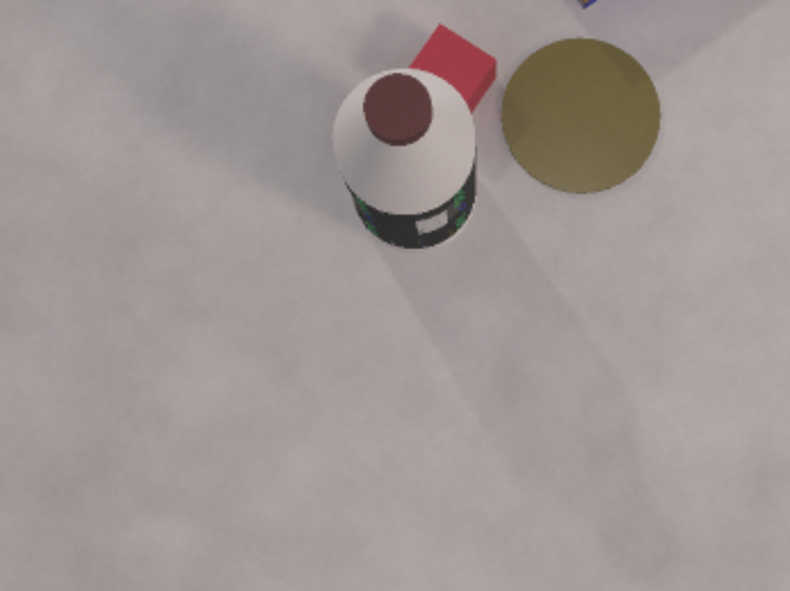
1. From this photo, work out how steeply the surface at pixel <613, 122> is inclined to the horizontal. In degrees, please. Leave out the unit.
0
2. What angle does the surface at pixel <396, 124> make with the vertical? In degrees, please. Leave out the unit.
89
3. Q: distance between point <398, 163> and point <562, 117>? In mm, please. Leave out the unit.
188
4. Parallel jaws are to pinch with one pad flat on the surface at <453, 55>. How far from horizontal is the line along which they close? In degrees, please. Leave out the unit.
90
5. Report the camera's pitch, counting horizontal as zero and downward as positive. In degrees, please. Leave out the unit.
82
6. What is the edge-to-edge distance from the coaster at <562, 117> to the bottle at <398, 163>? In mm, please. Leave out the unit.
24
